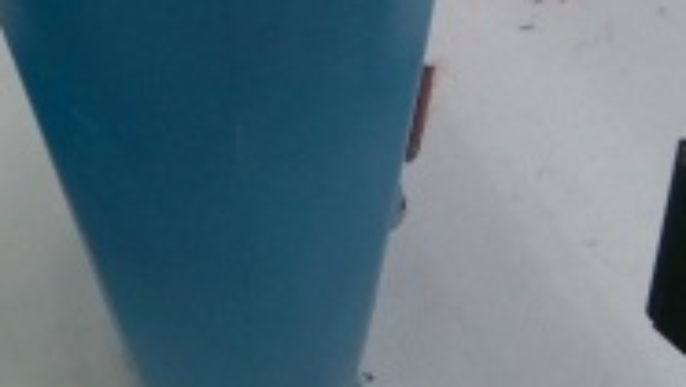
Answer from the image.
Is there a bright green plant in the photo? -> No
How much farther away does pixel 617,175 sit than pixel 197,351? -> ~4.5 inches
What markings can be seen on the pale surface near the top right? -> Small dark and reddish specks
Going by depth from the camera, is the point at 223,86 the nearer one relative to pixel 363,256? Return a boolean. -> true
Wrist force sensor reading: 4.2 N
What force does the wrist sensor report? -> The wrist sensor reports a force of 4.2 N.
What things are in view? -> A large blue tapering object, a pale surface, a dark object at the right edge, and a partly hidden reddish object
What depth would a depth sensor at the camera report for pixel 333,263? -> ~3.8 inches
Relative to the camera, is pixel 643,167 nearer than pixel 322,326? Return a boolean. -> false
